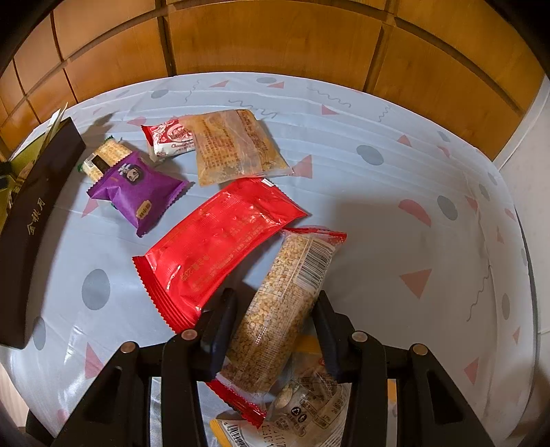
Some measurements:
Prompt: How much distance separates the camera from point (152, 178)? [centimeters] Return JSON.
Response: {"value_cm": 13.1}

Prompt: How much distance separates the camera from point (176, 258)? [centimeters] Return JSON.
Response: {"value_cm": 11.6}

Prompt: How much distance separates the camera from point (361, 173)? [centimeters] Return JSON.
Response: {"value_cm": 17.2}

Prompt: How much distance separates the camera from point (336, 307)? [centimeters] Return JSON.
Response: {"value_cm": 12.1}

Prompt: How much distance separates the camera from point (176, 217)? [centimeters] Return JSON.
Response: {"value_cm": 14.1}

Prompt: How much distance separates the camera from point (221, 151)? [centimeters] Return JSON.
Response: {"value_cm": 15.0}

